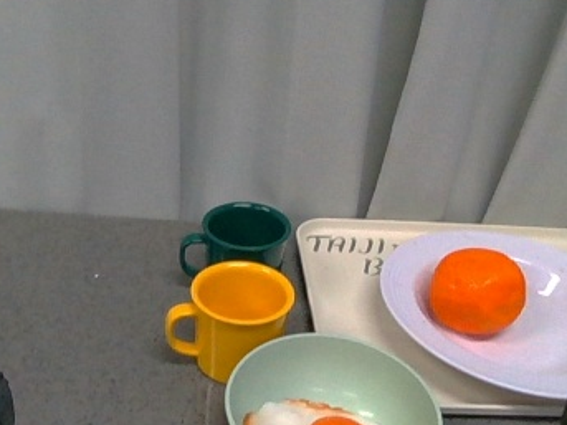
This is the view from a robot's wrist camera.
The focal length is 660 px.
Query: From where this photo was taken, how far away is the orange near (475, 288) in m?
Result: Around 0.544 m.
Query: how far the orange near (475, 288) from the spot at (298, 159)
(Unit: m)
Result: 0.224 m
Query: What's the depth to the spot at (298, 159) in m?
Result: Somewhere near 0.677 m.
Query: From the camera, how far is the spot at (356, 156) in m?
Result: Roughly 0.677 m from the viewpoint.
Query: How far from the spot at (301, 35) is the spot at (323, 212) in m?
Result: Approximately 0.185 m.
